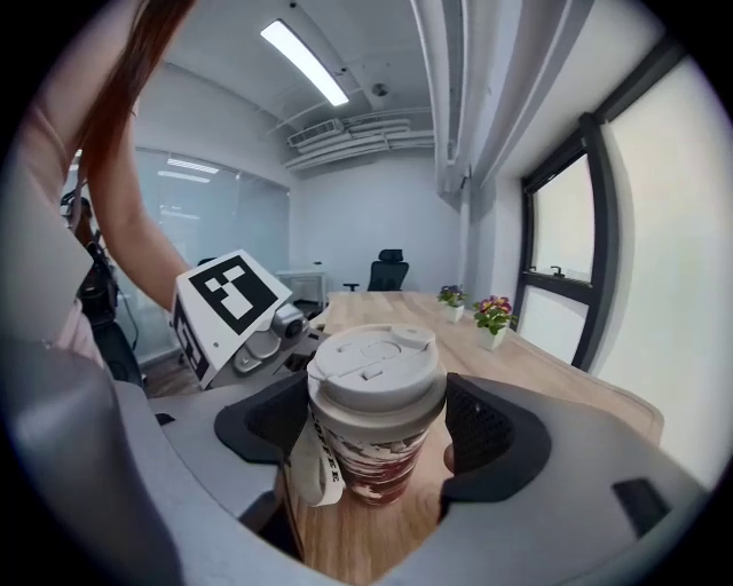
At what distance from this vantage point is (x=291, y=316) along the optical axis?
5.25 inches

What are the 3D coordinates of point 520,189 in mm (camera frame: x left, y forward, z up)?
(-1297, 1124, 915)

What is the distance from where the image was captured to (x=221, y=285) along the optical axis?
98mm

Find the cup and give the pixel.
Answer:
[369, 462]

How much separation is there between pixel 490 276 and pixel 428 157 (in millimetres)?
2185

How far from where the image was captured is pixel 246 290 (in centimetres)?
11.4

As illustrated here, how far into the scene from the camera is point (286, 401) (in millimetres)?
64

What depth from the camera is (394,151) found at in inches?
96.05

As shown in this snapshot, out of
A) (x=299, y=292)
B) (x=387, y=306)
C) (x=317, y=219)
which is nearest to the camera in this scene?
(x=387, y=306)

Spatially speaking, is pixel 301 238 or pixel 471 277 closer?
pixel 471 277

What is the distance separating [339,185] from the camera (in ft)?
9.342

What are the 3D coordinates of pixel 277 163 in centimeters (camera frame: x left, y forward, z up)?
(181.0, 254.2, 242.1)

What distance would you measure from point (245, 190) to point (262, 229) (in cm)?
72.3

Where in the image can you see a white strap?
(304, 469)

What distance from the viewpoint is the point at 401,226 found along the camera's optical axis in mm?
2616

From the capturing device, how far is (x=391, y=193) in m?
2.585

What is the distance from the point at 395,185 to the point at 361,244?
112.4 cm

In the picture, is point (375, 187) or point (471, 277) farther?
point (375, 187)

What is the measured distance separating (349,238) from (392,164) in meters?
1.468
